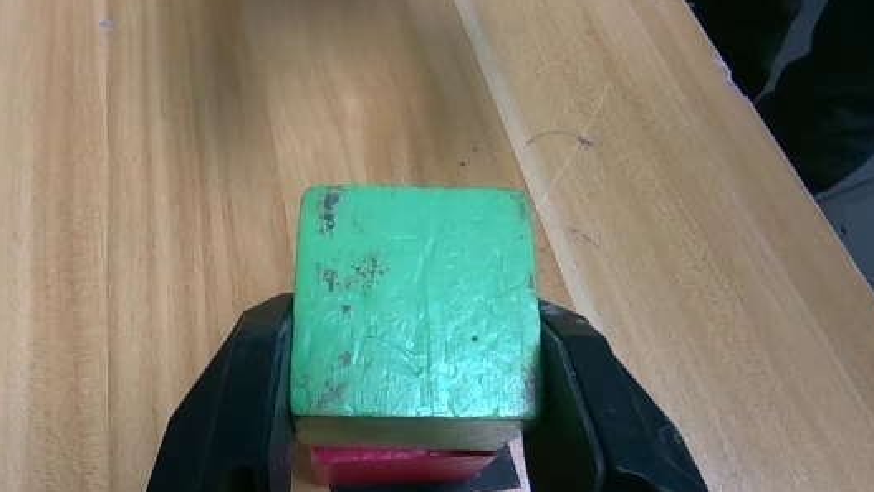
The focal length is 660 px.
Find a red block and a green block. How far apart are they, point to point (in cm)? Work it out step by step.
Red block: pixel (336, 466), depth ≈ 13.9 cm
Green block: pixel (417, 317), depth ≈ 10.2 cm
Difference in the image plane ≈ 3.6 cm
Depth difference = 13.9 − 10.2 = 3.7 cm
Distance = √(difference in the image plane² + depth difference²) = √(3.6² + 3.7²) = 5.2 cm
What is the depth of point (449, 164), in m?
0.22
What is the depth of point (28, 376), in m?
0.18
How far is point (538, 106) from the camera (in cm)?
23.4
